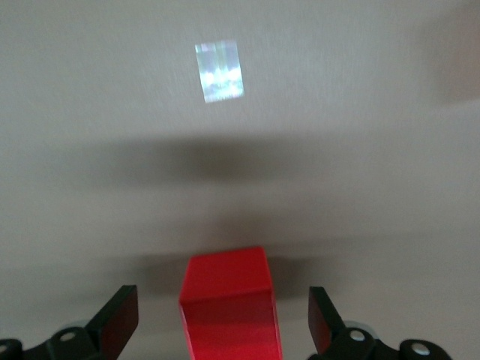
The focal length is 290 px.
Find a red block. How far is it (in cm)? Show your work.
Position in the image: (227, 298)
Endpoints: (182, 315), (275, 302)
Size in the image = sqrt((275 - 182)**2 + (315 - 302)**2) = 94 px
Physical size ~ 4.8 cm
Depth = focal length * physical size / size in the image = 290 * 4.8 / 94 = 14.8 cm
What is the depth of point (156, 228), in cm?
18.7
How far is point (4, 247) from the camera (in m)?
0.185
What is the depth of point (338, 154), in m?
0.183
